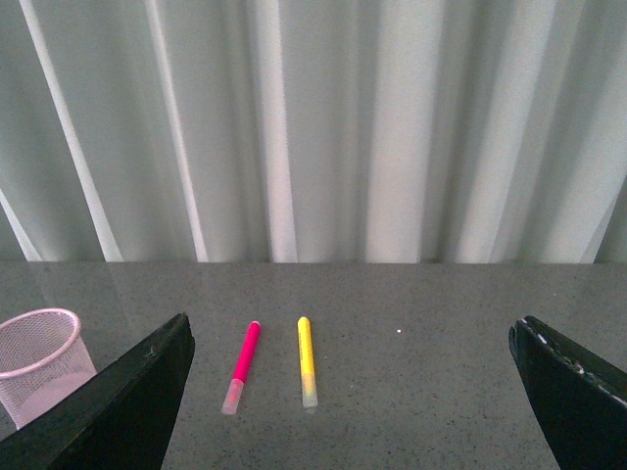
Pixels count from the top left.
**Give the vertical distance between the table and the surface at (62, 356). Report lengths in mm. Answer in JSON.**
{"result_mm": 95}

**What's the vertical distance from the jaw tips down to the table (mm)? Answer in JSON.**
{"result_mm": 286}

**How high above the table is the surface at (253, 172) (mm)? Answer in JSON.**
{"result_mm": 149}

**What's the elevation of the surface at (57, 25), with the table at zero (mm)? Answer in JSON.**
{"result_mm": 365}

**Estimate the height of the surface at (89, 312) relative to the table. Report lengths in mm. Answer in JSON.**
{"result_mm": 0}

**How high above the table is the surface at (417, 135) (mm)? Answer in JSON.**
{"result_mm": 218}

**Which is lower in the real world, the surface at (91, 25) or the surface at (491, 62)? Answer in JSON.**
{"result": "surface at (491, 62)"}

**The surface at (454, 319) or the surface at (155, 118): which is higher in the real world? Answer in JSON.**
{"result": "surface at (155, 118)"}

